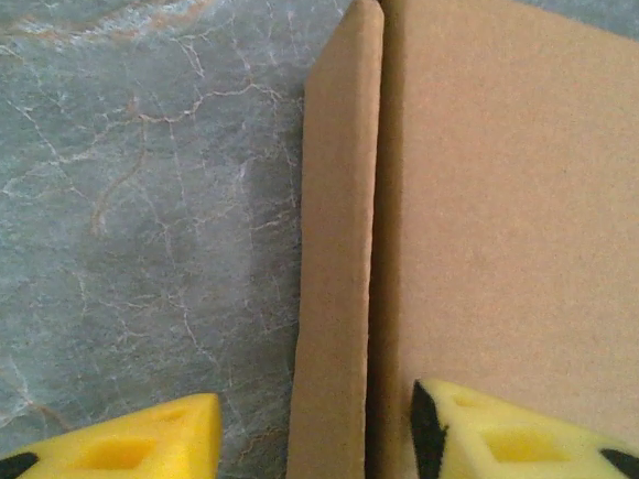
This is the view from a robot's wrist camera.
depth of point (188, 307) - 13.4cm
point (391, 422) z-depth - 10.1cm
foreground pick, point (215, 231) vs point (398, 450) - Point (398, 450)
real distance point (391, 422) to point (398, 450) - 0.6cm
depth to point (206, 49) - 13.9cm
